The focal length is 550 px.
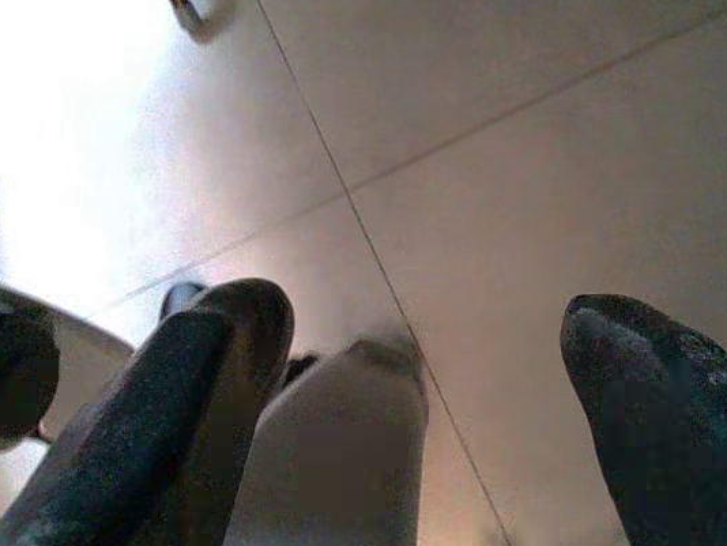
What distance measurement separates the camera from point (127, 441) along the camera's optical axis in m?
0.057

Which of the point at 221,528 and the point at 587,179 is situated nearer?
the point at 221,528

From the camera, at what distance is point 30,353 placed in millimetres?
316

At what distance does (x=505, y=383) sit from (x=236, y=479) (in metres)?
0.572

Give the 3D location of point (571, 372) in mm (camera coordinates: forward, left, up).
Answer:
(99, -38, -18)

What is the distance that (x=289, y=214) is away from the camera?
0.628 m

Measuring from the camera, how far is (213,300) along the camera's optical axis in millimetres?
80

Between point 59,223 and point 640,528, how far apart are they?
712mm

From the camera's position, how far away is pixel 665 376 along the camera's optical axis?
2.66 inches

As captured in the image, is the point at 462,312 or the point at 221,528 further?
the point at 462,312

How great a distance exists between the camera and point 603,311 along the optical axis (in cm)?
8.7

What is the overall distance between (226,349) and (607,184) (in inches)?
23.97

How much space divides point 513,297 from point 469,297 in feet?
0.163

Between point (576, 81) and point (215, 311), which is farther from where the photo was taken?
point (576, 81)

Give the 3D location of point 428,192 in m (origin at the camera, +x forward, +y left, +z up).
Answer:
(0.614, -0.073, 0.090)

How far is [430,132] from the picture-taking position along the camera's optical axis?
2.022ft

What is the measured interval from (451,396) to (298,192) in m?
0.288

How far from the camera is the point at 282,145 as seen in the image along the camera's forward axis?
0.633 m

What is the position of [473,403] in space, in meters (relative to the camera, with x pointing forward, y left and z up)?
(0.619, -0.124, -0.147)

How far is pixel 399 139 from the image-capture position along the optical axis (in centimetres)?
62.0

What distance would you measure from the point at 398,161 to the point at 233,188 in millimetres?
190
